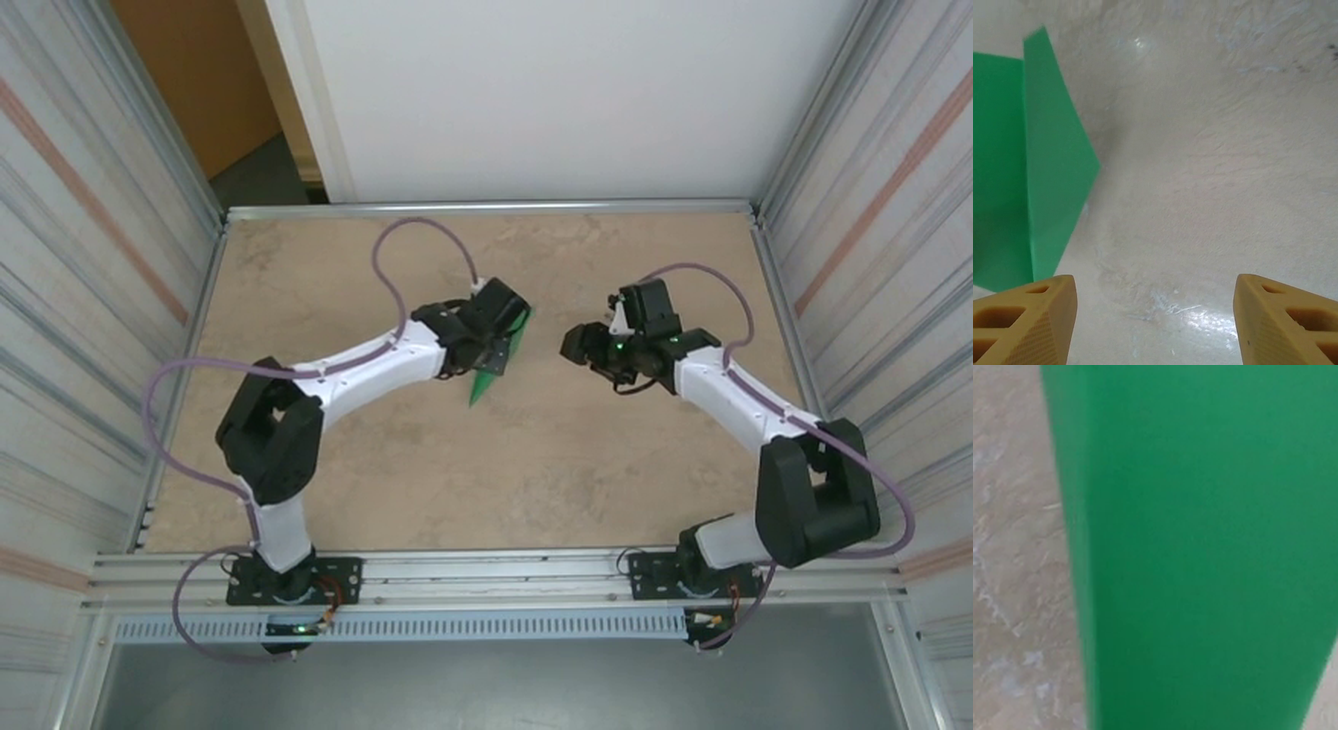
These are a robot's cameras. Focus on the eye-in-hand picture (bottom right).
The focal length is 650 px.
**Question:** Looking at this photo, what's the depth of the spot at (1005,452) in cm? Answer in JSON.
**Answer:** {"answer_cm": 20.9}

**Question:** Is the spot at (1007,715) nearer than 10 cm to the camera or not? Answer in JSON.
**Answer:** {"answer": false}

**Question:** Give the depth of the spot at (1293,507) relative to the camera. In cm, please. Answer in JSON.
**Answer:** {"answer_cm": 21.0}

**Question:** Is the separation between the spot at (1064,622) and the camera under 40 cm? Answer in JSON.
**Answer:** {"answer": true}

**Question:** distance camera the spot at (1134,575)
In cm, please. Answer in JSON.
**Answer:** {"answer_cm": 20.6}

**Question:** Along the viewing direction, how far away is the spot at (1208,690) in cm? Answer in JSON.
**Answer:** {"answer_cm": 19.9}

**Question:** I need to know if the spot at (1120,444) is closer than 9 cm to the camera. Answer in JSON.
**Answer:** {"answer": false}

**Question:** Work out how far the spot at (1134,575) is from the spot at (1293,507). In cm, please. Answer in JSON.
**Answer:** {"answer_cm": 5.4}

